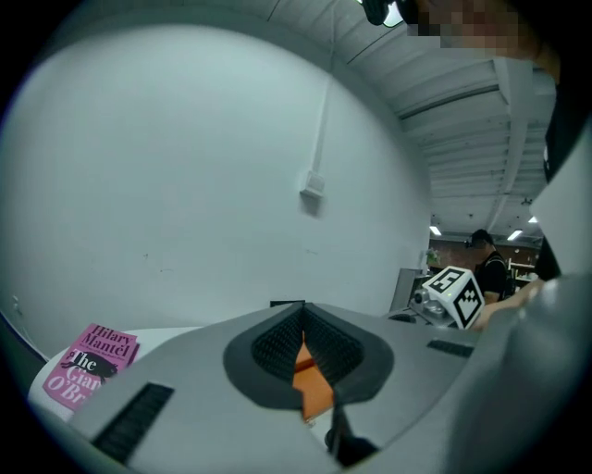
Query: how far apart the surface at <213, 270> and the surface at <345, 318>
1) 12 inches
2) 18 inches
Result: 2
Query: depth from camera for the surface at <380, 274>
1) 19 inches
2) 34 inches
Result: 2
Query: How far is it from the surface at <302, 298> over to the surface at <299, 239>?
1) 10 inches
2) 7 inches
3) 22 inches
4) 15 inches
Result: 1
Query: between the surface at <302, 298> and the surface at <345, 318> which is further from camera
1) the surface at <345, 318>
2) the surface at <302, 298>
Result: 2
Query: Check which of the surface at <197, 256> and the surface at <270, 225> is farther from the camera.
1) the surface at <197, 256>
2) the surface at <270, 225>
Result: 2
Query: nearer the camera? the surface at <213, 270> or the surface at <299, 239>
1) the surface at <213, 270>
2) the surface at <299, 239>
Result: 1
Query: Estimate the real-world distance between the surface at <380, 274> and the surface at <270, 225>.
1) 49 inches
2) 32 inches
3) 74 inches
4) 21 inches
Result: 2
